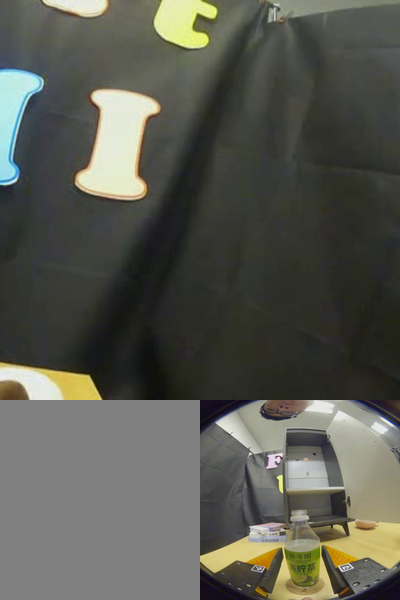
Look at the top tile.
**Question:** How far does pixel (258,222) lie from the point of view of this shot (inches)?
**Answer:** About 36.5 in

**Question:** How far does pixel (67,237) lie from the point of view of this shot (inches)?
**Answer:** About 33.4 in

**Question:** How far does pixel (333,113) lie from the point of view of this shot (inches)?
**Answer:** About 36.9 in

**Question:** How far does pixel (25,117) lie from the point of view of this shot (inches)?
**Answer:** About 32.8 in

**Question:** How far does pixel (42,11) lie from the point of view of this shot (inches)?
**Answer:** About 34.4 in

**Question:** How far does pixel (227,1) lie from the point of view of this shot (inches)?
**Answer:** About 47.9 in

